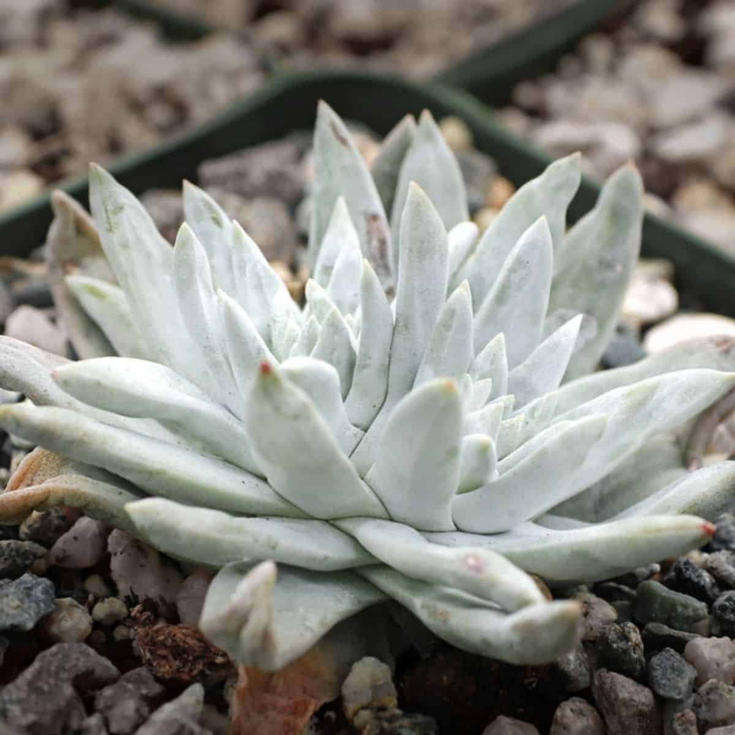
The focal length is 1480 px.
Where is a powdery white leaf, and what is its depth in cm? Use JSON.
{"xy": [242, 537], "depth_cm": 13.5}
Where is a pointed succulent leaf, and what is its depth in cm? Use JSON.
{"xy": [411, 309], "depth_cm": 14.9}
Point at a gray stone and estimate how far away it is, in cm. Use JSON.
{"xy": [258, 172], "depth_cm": 22.3}
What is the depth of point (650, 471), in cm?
16.4
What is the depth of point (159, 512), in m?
0.131
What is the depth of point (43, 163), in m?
0.252
